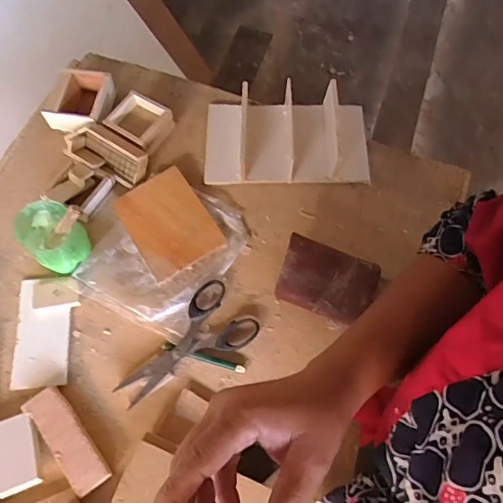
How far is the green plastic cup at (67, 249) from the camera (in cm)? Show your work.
Edge pixels: (25, 205), (79, 264)
Physical span parallel to the image plane ≈ 8.6 cm
Apparent span = √((79 - 25)² + (264 - 205)²) = 80 px
Focal length ≈ 470 px
Distance from the camera = focal length × physical span / apparent span = 470 × 8.6 / 80 = 50.5 cm
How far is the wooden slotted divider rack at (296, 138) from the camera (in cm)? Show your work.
Edge pixels: (206, 132), (364, 130)
Physical span parallel to the image plane ≈ 19.5 cm
Apparent span = √((364 - 206)² + (132 - 130)²) = 158 px
Distance from the camera = focal length × physical span / apparent span = 470 × 19.5 / 158 = 58.0 cm
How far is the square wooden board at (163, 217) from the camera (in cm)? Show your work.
Edge pixels: (144, 182), (194, 263)
Physical span parallel to the image plane ≈ 11.1 cm
Apparent span = √((194 - 144)² + (263 - 182)²) = 95 px
Distance from the camera = focal length × physical span / apparent span = 470 × 11.1 / 95 = 54.9 cm
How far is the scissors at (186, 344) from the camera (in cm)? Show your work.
Edge pixels: (112, 392), (222, 282)
Physical span parallel to the image plane ≈ 16.2 cm
Apparent span = √((222 - 112)² + (392 - 282)²) = 156 px
Distance from the camera = focal length × physical span / apparent span = 470 × 16.2 / 156 = 48.8 cm
